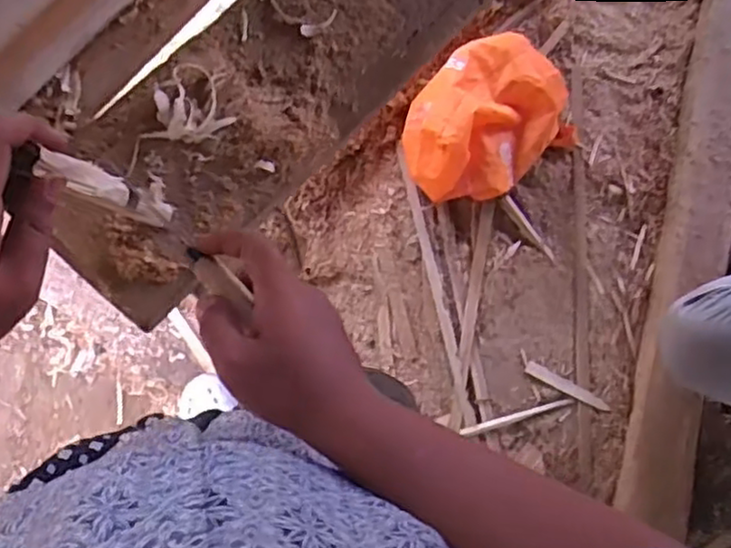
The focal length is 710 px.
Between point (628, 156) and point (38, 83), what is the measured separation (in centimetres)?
127.0

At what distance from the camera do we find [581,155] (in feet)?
4.931

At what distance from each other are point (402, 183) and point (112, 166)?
894mm

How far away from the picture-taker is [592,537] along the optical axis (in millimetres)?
319

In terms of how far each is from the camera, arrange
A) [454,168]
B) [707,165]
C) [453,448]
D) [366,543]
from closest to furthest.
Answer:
[366,543]
[453,448]
[454,168]
[707,165]

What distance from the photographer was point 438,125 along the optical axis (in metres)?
1.284

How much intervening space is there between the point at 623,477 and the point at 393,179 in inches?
28.28

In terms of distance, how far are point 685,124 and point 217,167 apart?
126.1 centimetres

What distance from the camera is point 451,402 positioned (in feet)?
4.365

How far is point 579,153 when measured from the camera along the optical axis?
1505mm

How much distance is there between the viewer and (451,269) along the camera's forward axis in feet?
4.584

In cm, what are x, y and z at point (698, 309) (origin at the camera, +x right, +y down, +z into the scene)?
(57.0, 6.1, 121.4)

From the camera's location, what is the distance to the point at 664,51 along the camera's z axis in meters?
1.596

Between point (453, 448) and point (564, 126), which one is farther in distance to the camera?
point (564, 126)

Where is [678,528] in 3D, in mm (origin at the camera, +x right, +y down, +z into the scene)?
(543, 442, 1234)

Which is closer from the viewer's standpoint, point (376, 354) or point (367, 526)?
point (367, 526)

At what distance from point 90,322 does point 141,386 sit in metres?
0.159

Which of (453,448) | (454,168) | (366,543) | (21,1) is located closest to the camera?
(366,543)

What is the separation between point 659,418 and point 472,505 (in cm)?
105.1

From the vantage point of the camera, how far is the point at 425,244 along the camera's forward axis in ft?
4.588

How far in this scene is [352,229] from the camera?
1356mm

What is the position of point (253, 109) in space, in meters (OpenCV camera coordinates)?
(-0.095, -0.139, 0.603)

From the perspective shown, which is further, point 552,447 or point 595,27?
point 595,27
